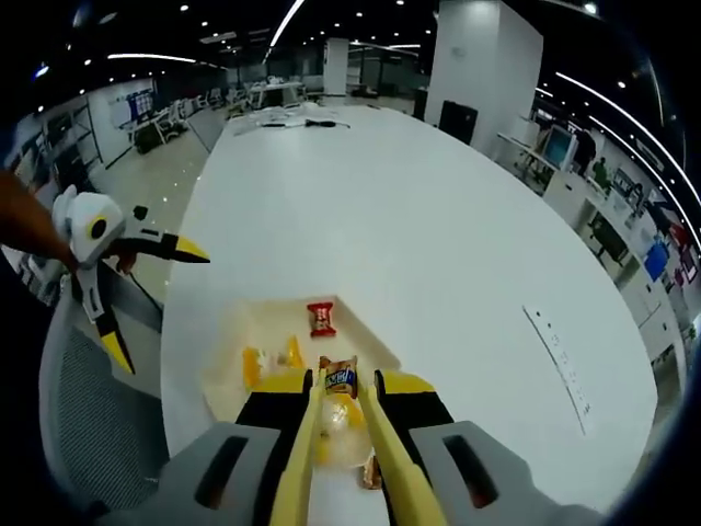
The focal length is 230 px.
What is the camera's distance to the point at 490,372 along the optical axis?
0.25 meters

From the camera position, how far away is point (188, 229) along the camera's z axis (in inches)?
15.91

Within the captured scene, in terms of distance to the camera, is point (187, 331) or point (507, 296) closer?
point (187, 331)

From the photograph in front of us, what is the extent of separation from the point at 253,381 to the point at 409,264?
11.34 inches

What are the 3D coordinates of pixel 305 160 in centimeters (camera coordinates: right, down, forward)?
(-12.4, -31.6, 62.9)

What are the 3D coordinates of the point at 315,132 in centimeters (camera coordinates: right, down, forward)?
(-12.9, -56.5, 84.7)

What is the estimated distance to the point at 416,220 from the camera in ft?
1.50

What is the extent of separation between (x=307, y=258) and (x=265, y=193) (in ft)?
0.77

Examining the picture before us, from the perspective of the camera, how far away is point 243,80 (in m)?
3.79

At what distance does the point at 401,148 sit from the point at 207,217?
692mm

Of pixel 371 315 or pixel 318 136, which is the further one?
pixel 318 136

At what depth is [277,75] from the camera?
388.9 cm

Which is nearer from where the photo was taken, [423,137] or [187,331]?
[187,331]

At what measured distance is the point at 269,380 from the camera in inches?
3.46

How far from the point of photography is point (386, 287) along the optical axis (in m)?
0.34

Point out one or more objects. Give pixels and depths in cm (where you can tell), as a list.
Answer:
- tray (257, 329): 27.0 cm
- small blue-orange snack packet (340, 378)
- white counter (438, 241): 41.7 cm

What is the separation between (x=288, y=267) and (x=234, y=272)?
0.293 feet

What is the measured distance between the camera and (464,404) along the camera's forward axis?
0.725 feet
